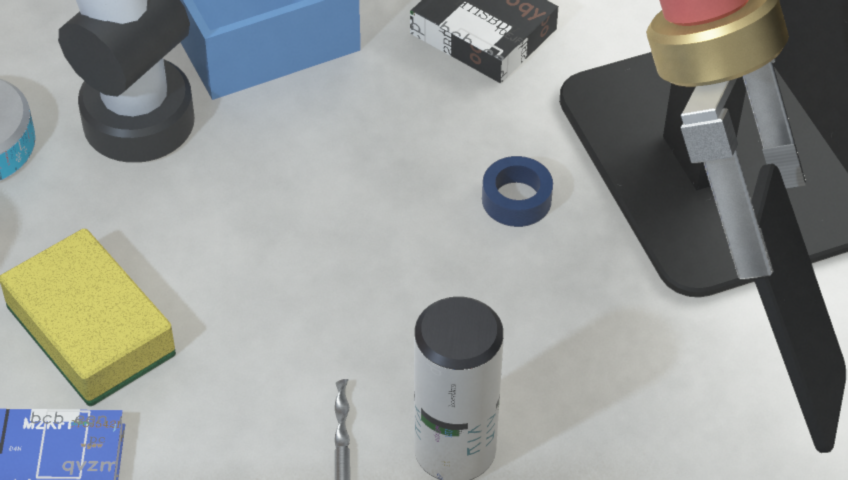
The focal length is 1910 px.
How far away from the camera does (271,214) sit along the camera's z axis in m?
1.356

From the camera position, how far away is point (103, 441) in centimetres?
121.7

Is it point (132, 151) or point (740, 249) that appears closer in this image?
point (740, 249)

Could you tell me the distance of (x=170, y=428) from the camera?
1243mm

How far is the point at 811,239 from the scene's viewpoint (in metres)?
1.332

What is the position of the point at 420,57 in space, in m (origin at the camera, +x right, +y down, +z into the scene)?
(-0.003, -0.139, 1.454)

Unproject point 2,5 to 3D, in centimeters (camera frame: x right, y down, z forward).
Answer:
(-32.7, -18.2, 148.5)

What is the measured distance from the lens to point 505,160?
1.364m

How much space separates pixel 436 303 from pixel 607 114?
320mm

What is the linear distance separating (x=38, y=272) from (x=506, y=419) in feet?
1.073

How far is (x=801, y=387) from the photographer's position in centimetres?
104.9

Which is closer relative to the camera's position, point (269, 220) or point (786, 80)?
point (786, 80)

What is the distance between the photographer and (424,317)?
1134 mm

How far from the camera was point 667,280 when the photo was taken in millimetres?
1312

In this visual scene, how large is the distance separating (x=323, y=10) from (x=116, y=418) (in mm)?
357

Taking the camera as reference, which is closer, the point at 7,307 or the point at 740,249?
the point at 740,249

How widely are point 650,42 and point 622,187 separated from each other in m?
0.375
